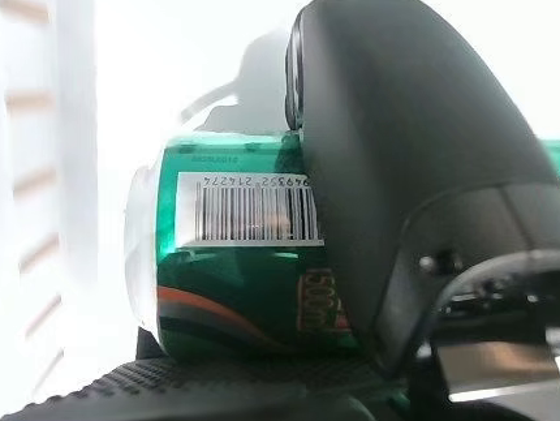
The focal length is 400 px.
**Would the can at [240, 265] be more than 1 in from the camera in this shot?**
Yes

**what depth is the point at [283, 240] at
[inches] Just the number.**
2.7

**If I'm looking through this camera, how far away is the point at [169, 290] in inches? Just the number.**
2.8

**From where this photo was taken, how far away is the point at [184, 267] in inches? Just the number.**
2.7

